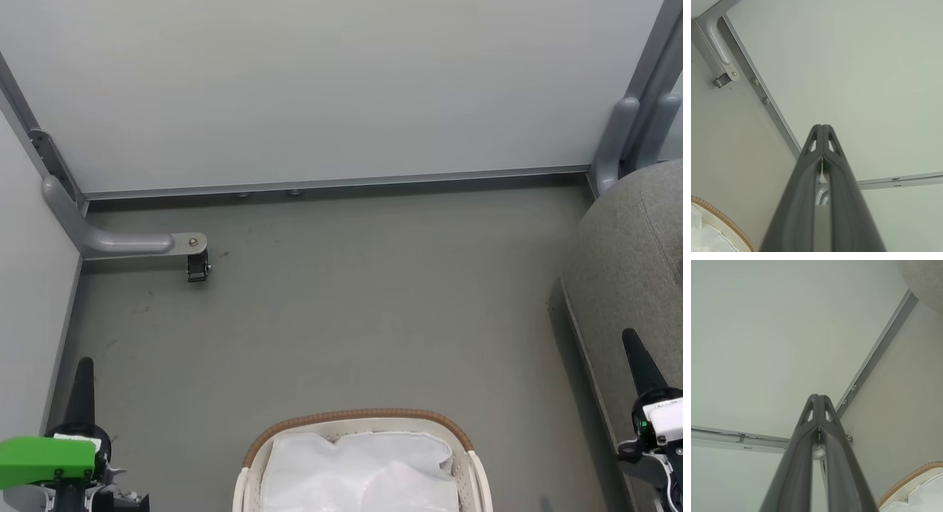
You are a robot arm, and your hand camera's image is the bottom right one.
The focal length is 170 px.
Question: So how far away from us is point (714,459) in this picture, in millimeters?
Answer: Approximately 685 millimeters

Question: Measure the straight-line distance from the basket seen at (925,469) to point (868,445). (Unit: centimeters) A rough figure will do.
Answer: Approximately 39 centimeters

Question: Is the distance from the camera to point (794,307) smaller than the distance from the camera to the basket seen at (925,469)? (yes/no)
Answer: No

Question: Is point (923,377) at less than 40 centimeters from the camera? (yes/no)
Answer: No

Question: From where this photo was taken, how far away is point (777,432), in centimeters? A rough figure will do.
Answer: Approximately 92 centimeters

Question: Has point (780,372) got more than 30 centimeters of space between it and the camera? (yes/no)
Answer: Yes

